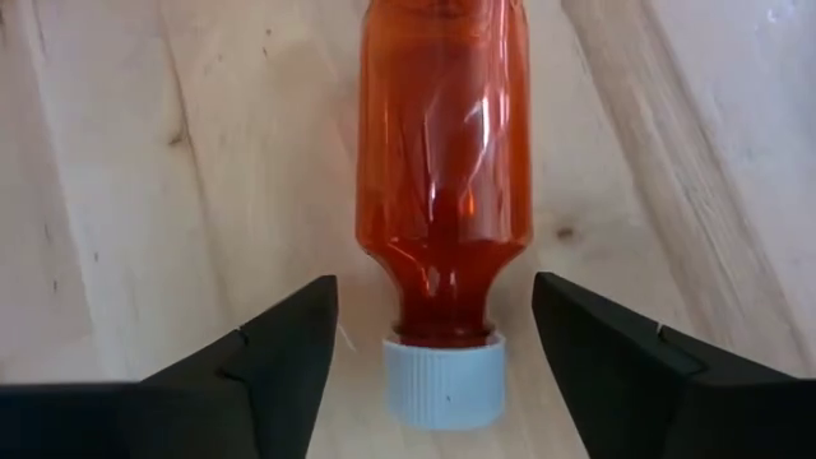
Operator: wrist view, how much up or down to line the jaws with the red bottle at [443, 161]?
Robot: 37 millimeters up.
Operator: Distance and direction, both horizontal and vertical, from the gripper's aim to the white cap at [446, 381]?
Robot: 2 millimeters left, 7 millimeters down.
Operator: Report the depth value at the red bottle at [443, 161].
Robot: 91 millimeters.
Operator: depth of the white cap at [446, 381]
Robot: 89 millimeters.
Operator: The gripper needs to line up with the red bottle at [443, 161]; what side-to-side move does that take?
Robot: 3 millimeters left.
